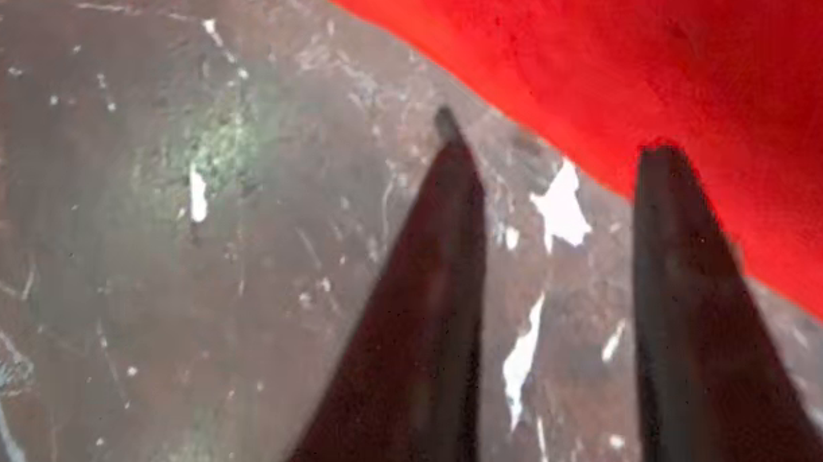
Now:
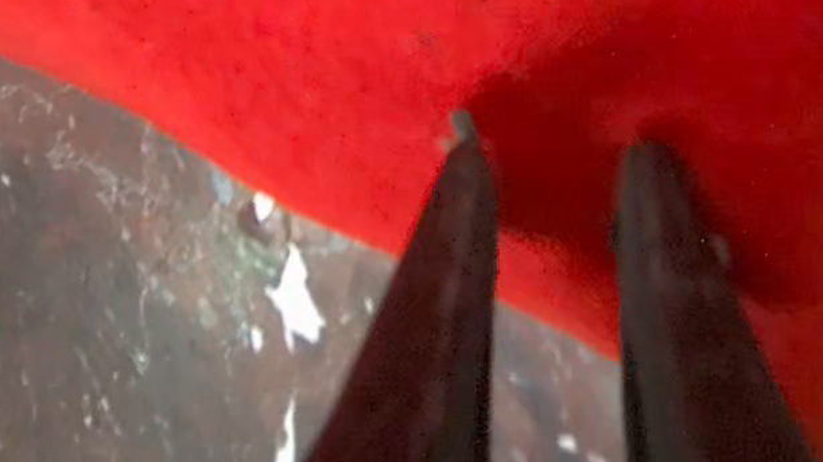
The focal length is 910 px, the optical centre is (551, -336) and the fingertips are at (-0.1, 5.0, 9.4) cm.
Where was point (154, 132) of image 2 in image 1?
[417, 53]
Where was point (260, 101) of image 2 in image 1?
[513, 52]
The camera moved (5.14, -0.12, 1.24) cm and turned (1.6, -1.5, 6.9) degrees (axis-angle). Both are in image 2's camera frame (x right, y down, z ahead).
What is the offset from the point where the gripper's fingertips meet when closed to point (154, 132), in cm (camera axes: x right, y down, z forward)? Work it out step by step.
In image 1: (417, 53)
Lens distortion: small
With the camera's turn undone = (417, 53) rotated by (-1.6, 1.5, -6.9) degrees = (489, 94)
Shift in x = 489 − 154 = 335 px
Pixels from centre = 489 − 551 = -62 px
Depth = (focal length × move right − pixels from centre × move ahead) / shift = (910 × 5.14 − (-62) × 1.24) / 335 = (4677.4 − (-76.88)) / 335 = 4754.28 / 335 = 14.2 cm
Right of the camera ≈ -6.2 cm
Down from the camera ≈ 6.8 cm
From the fingertips = (right, down, depth) − fingertips = (-6.2, 6.8, 14.2) − (-0.1, 5.0, 9.4) = (-6.1, 1.8, 4.8) cm
Between the fingers? no
